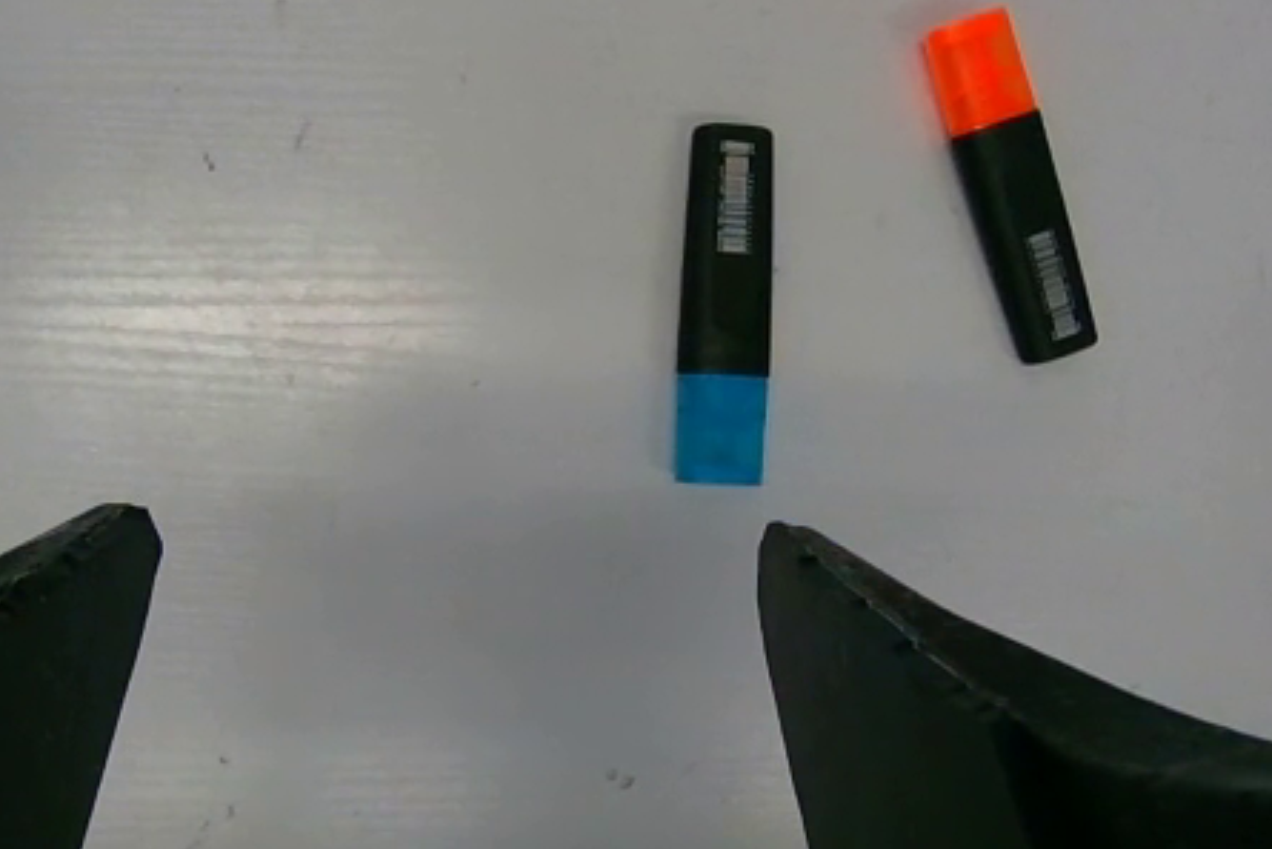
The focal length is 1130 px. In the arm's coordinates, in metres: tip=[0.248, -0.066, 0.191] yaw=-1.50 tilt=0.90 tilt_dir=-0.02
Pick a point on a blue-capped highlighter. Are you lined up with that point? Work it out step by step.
Blue-capped highlighter: pixel (727, 301)
Spot straight below the gripper: (410, 479)
Error right in the image ≈ 0.090 m
Error up in the image ≈ 0.052 m
Image right, in the arm's axes = (cos(yaw), sin(yaw)) = (cos(-1.50), sin(-1.50)) = (0.071, -0.997)
Image up, in the arm's axes = (-sin(yaw), cos(yaw)) = (0.997, 0.071)
Move = error right * image right + error up * image up = 0.090 * (0.071, -0.997) + 0.052 * (0.997, 0.071) = (0.058, -0.086) m
New position = tip + move = (0.248, -0.066) + (0.058, -0.086) = (0.306, -0.152) m
Length of the move = sqrt(0.058^2 + (-0.086)^2) = 0.104 m
Lined up (within 0.02 m)? 0.104 >= 0.02, so no
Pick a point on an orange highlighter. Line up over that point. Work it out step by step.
Orange highlighter: pixel (987, 104)
Spot straight below the gripper: (410, 479)
Error right in the image ≈ 0.167 m
Error up in the image ≈ 0.111 m
Image right, in the arm's axes = (cos(yaw), sin(yaw)) = (cos(-1.50), sin(-1.50)) = (0.071, -0.997)
Image up, in the arm's axes = (-sin(yaw), cos(yaw)) = (0.997, 0.071)
Move = error right * image right + error up * image up = 0.167 * (0.071, -0.997) + 0.111 * (0.997, 0.071) = (0.123, -0.159) m
New position = tip + move = (0.248, -0.066) + (0.123, -0.159) = (0.371, -0.225) m
Length of the move = sqrt(0.123^2 + (-0.159)^2) = 0.201 m
Lined up already (within 0.02 m)? 0.201 >= 0.02, so no
